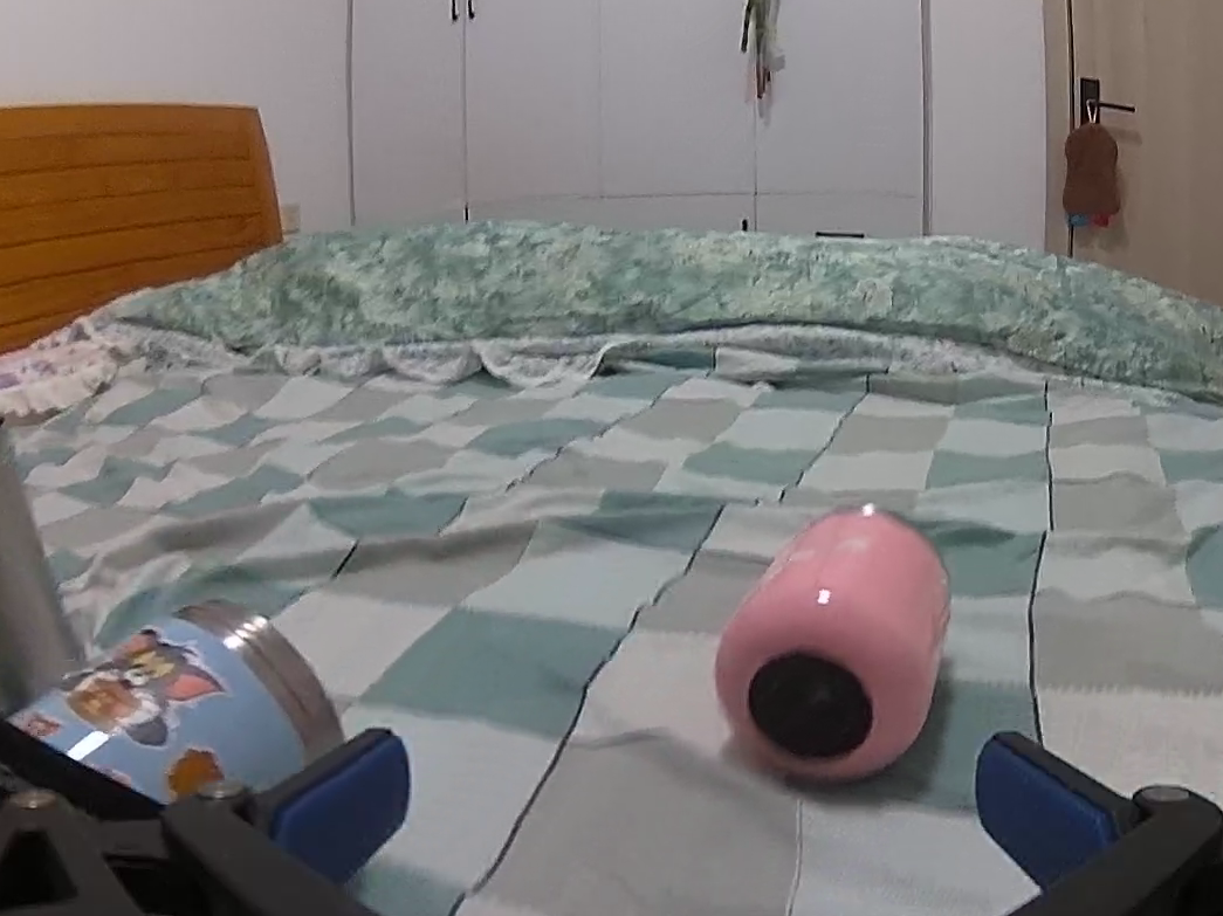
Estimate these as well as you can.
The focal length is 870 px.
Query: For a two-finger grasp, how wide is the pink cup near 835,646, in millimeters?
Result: That'd be about 81 mm.
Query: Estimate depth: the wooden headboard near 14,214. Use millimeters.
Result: The wooden headboard near 14,214 sits about 1288 mm away.
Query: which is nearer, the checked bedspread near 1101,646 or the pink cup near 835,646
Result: I'd say the pink cup.
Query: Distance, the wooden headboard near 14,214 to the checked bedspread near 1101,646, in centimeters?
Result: Just about 198.0 cm.
